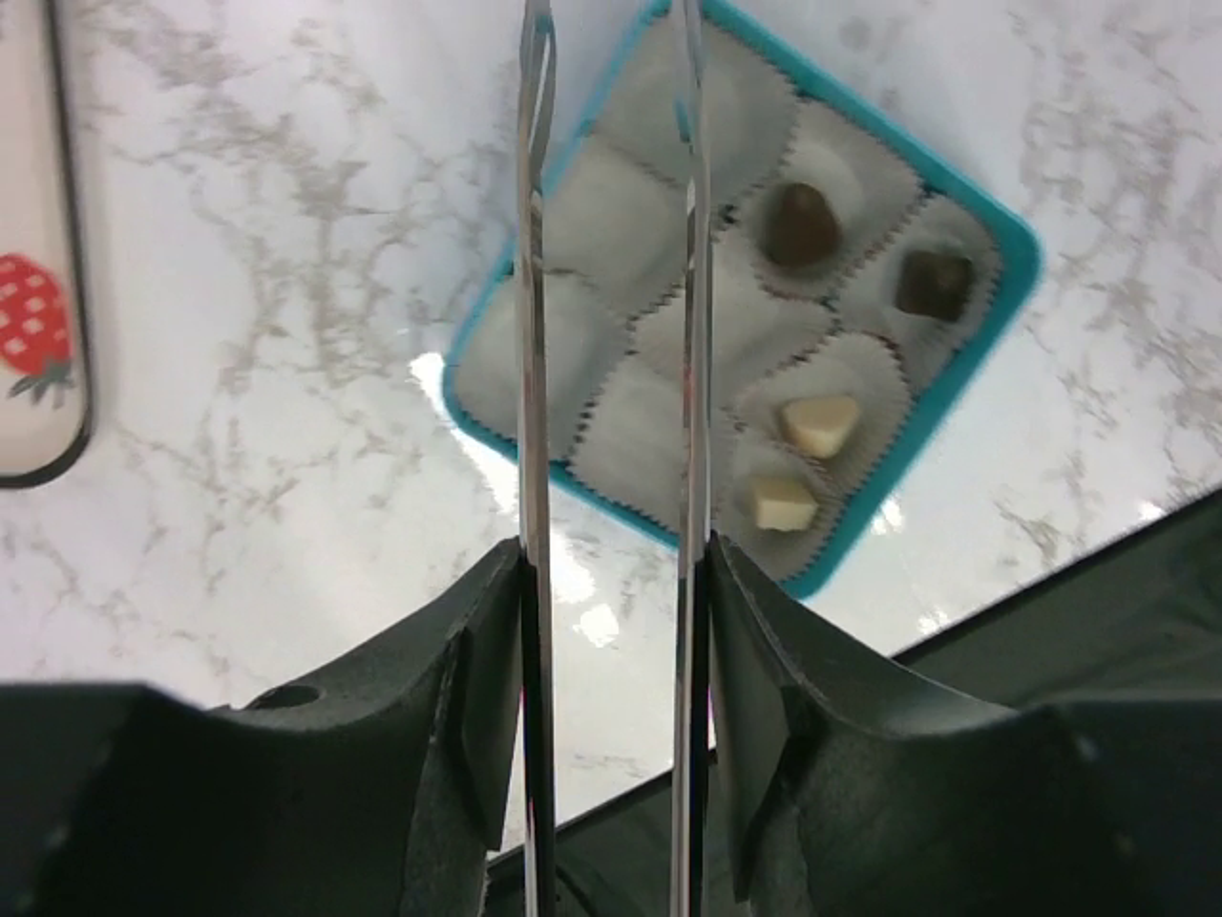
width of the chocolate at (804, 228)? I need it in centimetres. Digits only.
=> 3.4
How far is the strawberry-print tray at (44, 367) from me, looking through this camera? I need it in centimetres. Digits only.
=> 32.5
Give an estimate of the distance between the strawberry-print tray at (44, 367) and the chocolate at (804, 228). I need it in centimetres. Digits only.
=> 33.6
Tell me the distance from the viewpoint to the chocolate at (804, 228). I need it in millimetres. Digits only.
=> 317
